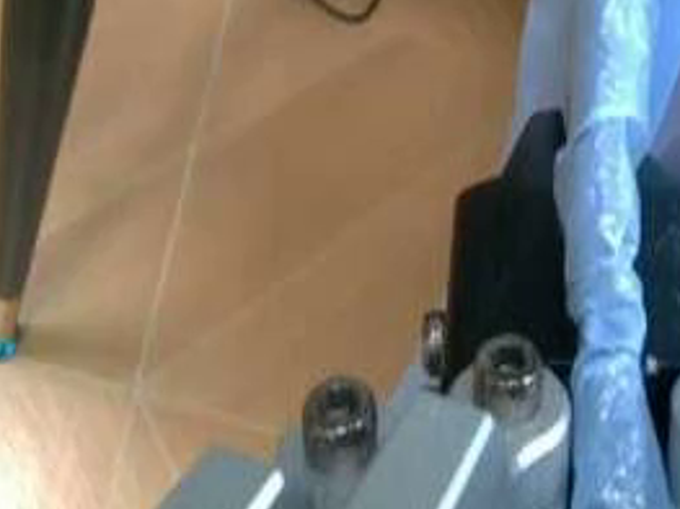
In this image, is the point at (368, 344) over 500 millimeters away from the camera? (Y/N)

Y

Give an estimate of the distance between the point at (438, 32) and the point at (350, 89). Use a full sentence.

The direct distance between the point at (438, 32) and the point at (350, 89) works out to 136 millimeters.

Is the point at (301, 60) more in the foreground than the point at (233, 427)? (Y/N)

N

